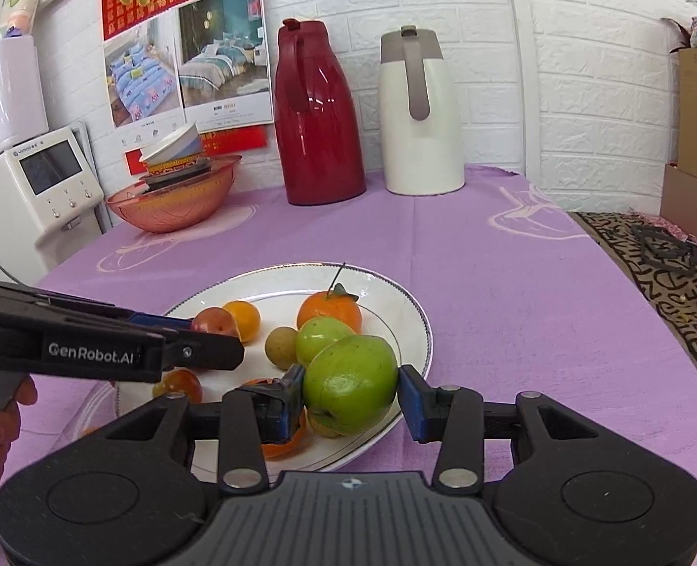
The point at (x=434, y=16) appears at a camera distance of 48.8 centimetres.
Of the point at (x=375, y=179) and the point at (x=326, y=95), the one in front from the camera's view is the point at (x=326, y=95).
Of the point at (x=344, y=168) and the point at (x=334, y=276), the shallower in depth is the point at (x=334, y=276).
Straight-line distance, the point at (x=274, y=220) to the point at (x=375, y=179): 22.1 centimetres.
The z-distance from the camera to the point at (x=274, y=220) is 52.0 centimetres.
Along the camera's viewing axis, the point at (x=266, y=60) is 54.8 centimetres out.
